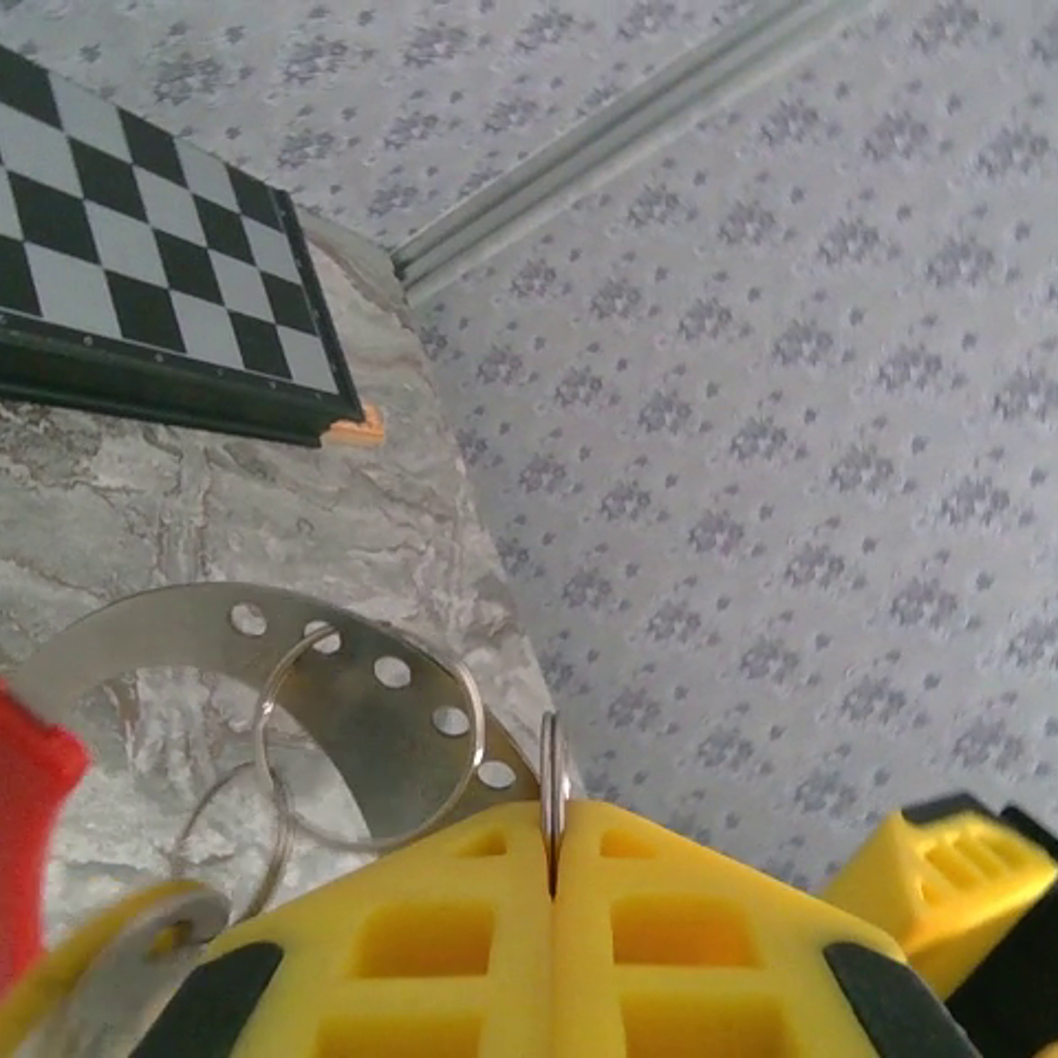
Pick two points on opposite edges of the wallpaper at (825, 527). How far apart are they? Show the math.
Physical span ≈ 68.4 cm
Edges: (825, 45), (825, 873)
Span in the image = 873 - 45 = 828 px
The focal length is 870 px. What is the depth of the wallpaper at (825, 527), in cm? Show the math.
Depth = focal length × physical span / span in the image = 870 × 68.4 / 828 = 71.9 cm
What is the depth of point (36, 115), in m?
0.422
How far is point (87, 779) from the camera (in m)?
0.352
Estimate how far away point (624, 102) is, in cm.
75.6
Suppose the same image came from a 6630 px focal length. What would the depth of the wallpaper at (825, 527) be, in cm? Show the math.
Depth = focal length × physical span / span in the image = 6630 × 68.4 / 828 = 547.7 cm
